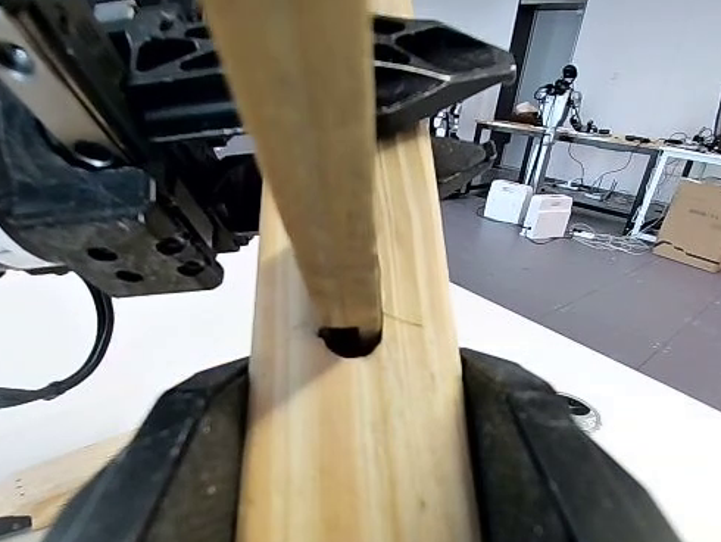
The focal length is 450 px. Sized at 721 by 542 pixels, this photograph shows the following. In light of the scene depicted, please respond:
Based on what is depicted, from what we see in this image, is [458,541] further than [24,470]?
No

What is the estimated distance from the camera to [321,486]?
0.072m

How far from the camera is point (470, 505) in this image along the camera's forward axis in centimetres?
7.1

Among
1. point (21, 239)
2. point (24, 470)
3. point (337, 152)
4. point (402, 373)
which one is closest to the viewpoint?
point (337, 152)

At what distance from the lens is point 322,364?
0.083m

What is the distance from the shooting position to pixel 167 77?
3.95 inches

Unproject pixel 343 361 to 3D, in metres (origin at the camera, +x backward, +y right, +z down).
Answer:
(-0.083, -0.003, 0.017)

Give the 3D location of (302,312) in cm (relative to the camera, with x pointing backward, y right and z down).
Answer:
(-8.9, -1.2, 0.9)

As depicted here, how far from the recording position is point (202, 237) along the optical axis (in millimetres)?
131

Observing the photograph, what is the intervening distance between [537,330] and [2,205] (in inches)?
19.83

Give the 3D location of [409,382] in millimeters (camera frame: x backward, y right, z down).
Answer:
(-81, 9, 21)

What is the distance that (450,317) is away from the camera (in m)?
0.090

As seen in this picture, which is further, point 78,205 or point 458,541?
point 78,205

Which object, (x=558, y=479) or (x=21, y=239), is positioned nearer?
(x=558, y=479)

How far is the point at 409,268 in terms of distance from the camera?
95 millimetres

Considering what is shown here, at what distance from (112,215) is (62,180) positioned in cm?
1.5

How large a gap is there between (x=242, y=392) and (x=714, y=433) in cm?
44.9

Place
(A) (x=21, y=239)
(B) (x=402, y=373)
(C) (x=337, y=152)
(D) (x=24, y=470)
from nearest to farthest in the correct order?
1. (C) (x=337, y=152)
2. (B) (x=402, y=373)
3. (A) (x=21, y=239)
4. (D) (x=24, y=470)

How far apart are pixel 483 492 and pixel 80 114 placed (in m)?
0.106

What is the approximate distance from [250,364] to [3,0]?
0.074 metres

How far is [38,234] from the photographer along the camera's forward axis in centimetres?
11.2

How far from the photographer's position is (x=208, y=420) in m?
0.068
